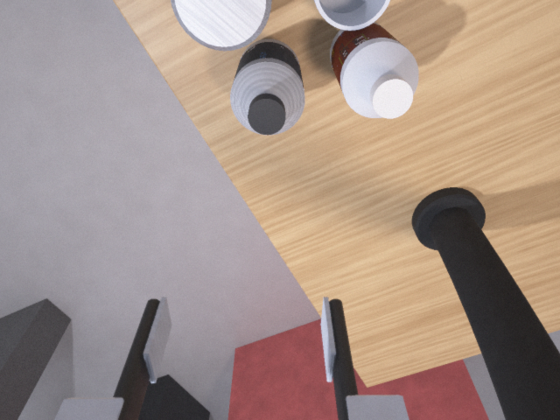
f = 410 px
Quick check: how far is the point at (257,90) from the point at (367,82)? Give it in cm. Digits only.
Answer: 8.8
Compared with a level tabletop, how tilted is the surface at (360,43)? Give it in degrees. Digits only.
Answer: 90
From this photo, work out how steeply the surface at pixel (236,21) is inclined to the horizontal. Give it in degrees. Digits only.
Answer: 0
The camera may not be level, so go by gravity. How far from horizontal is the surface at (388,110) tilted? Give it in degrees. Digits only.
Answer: 0
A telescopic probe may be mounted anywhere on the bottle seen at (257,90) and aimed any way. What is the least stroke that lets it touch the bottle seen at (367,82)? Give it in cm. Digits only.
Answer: 3.2
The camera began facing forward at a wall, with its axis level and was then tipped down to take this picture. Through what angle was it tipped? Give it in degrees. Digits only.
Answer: 56
